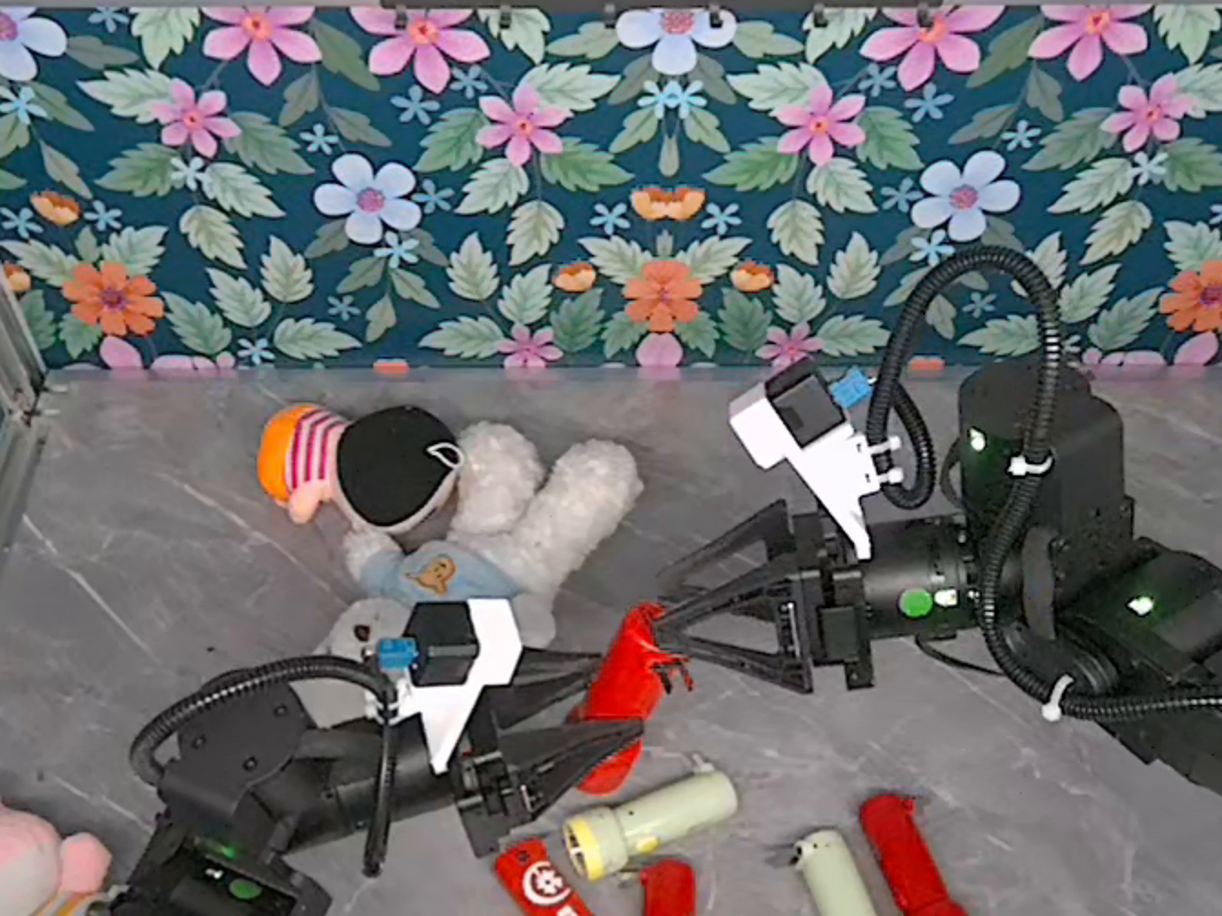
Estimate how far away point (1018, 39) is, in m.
1.007
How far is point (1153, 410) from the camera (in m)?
1.218
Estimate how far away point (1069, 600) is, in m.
0.598
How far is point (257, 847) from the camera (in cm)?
61.8
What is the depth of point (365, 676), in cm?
59.7
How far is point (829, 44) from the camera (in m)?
1.011
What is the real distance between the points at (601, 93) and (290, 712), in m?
0.626
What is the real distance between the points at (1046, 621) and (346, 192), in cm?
73.0
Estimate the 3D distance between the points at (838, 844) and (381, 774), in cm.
39.1
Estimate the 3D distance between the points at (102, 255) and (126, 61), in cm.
20.3
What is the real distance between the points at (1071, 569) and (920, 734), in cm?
43.4
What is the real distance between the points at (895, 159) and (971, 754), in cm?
48.0
